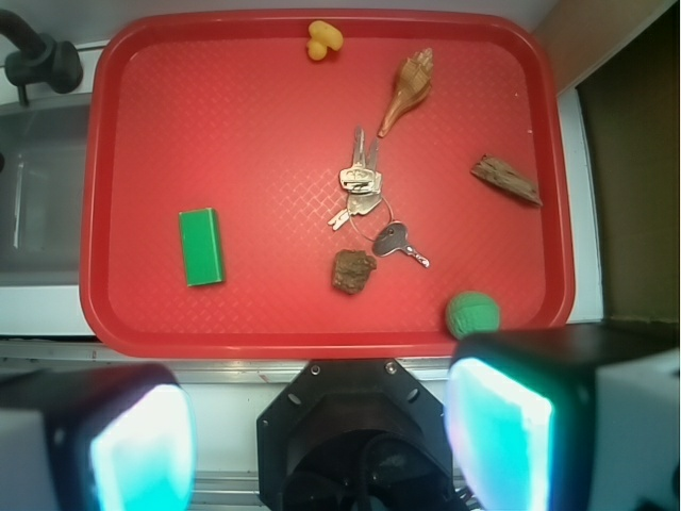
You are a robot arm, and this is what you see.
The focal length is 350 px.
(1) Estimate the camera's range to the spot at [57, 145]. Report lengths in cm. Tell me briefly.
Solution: About 31.0 cm.
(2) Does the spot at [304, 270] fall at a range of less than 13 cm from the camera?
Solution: No
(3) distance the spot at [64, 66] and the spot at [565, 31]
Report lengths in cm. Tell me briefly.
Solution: roughly 45.3 cm
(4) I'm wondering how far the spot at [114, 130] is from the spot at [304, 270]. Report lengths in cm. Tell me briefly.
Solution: Best guess: 21.8 cm.
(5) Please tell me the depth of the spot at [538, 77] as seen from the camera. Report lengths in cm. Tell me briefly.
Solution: Maybe 31.2 cm.
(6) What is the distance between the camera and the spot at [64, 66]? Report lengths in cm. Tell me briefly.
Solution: 29.5 cm from the camera.
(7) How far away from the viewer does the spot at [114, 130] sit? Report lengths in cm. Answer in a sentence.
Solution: I'd say 31.0 cm.
